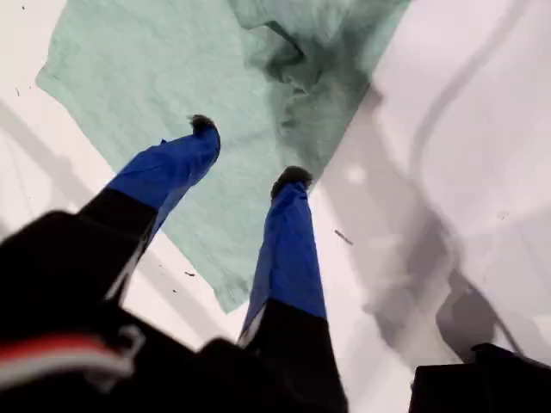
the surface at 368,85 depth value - 249mm
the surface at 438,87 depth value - 233mm
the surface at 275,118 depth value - 283mm
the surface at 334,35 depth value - 248mm
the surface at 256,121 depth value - 290mm
